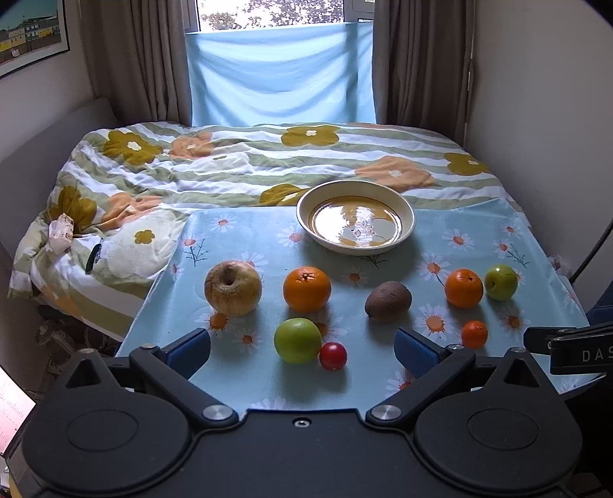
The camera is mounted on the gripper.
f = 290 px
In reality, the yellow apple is 7 cm wide.
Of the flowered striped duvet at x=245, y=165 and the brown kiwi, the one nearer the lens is the brown kiwi.
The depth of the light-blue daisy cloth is 46 cm.
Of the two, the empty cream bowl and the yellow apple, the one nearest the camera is the yellow apple.
